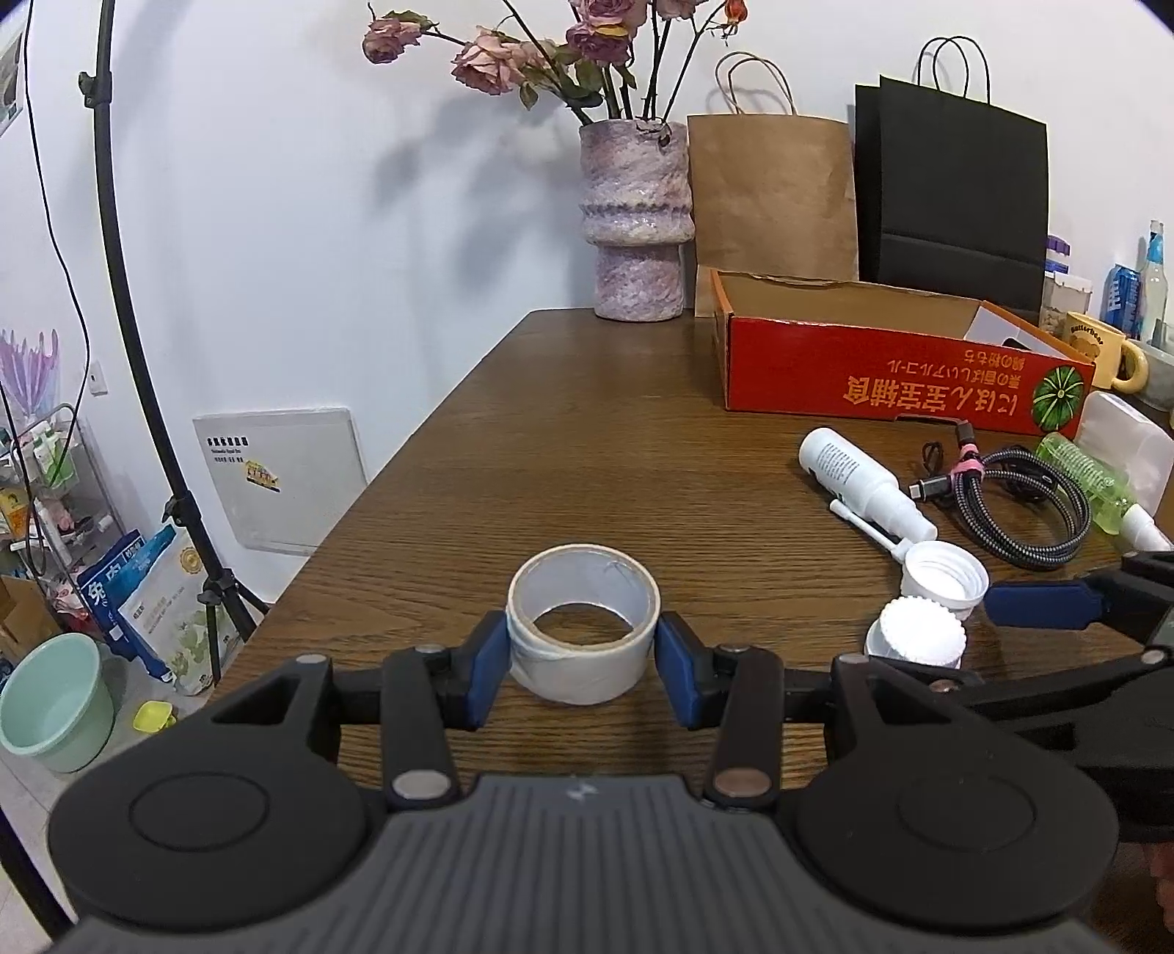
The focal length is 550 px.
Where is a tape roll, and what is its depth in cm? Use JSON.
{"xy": [605, 577], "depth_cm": 16.9}
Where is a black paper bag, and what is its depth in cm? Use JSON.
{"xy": [952, 173], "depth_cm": 45.5}
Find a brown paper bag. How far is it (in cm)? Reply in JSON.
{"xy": [772, 180], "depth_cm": 55.1}
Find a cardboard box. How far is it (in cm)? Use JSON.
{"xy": [833, 349], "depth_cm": 33.9}
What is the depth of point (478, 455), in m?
0.343
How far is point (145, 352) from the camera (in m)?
0.868
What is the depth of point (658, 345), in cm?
53.0
